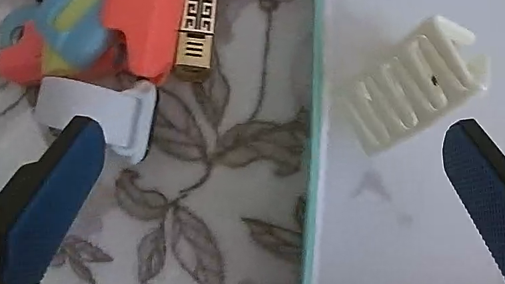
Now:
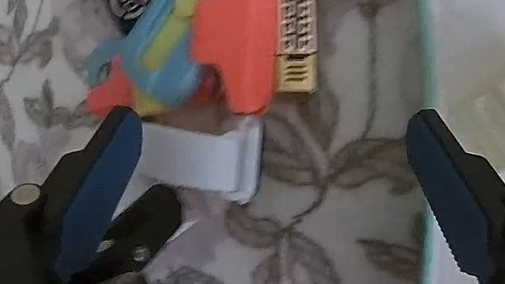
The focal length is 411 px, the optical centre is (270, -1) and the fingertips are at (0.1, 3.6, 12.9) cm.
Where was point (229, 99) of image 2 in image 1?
[130, 62]
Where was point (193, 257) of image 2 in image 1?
[81, 225]
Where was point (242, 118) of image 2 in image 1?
[140, 81]
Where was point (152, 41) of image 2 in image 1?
[67, 4]
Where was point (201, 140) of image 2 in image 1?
[99, 91]
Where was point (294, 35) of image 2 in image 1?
[197, 16]
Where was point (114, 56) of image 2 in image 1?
[28, 21]
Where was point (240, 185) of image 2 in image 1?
[133, 142]
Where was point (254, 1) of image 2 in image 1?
out of view
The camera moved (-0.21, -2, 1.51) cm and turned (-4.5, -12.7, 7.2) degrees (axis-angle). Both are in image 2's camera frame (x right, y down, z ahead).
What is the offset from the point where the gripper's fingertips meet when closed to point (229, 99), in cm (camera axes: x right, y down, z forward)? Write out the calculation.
In image 1: (130, 62)
Lens distortion: small
Without the rotation = (130, 62) rotated by (4.5, 12.7, -7.2) degrees = (233, 38)
Parallax in y = 38 - 99 = -61 px
Pixels from centre = 38 - (-1) = 39 px
Depth = (focal length * move down - pixels from centre * move ahead) / parallax = (411 * (-2) - 39 * 1.51) / (-61) = (-822 - 58.89) / (-61) = -880.89 / (-61) = 14.4 cm
Right of the camera = (x - centre x) * depth / focal length = (229 - 270) * 14.4 / 411 = -1.4 cm
Down from the camera = (y - centre y) * depth / focal length = (99 - (-1)) * 14.4 / 411 = 3.5 cm
From the fingertips = (right, down, depth) - fingertips = (-1.4, 3.5, 14.4) - (0.1, 3.6, 12.9) = (-1.5, -0.1, 1.5) cm
Between the fingers? maybe
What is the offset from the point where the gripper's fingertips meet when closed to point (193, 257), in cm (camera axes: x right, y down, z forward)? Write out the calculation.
In image 1: (81, 225)
Lens distortion: significant, but it mostly cancels in the depth
Without the rotation = (81, 225) rotated by (4.5, 12.7, -7.2) degrees = (212, 186)
Parallax in y = 186 - 257 = -71 px
Pixels from centre = 186 - (-1) = 187 px
Depth = (focal length * move down - pixels from centre * move ahead) / parallax = (411 * (-2) - 187 * 1.51) / (-71) = (-822 - 282.37) / (-71) = -1104.37 / (-71) = 15.6 cm
Right of the camera ≈ -3.4 cm
Down from the camera ≈ 11.5 cm
From the fingertips = (right, down, depth) - fingertips = (-3.4, 11.5, 15.6) - (0.1, 3.6, 12.9) = (-3.5, 7.9, 2.7) cm
Between the fingers? no
